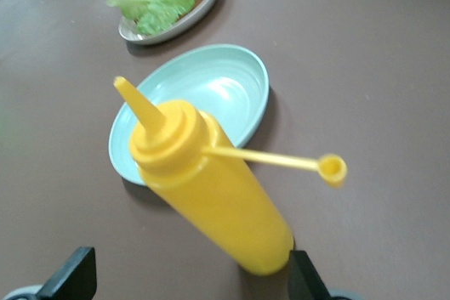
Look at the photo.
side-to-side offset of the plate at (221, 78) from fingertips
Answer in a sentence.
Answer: Measured sideways from the fingers, the position of the plate at (221, 78) is 18 mm to the right.
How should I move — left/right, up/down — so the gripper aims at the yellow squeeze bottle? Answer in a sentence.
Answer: The sideways and vertical offset from the gripper's axis to the yellow squeeze bottle is 9 mm to the right and 35 mm up.
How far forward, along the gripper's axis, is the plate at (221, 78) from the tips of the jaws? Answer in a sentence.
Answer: For the fingertips to be even with the plate at (221, 78), the arm must advance 247 mm.
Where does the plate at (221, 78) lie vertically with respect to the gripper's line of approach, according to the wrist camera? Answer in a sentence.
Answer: Viewed through the wrist-mounted camera, the plate at (221, 78) is displaced vertically from the gripper's boresight by 103 mm up.
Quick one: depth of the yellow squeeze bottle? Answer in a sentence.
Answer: Seen from the camera, the yellow squeeze bottle lies at a depth of 158 mm.
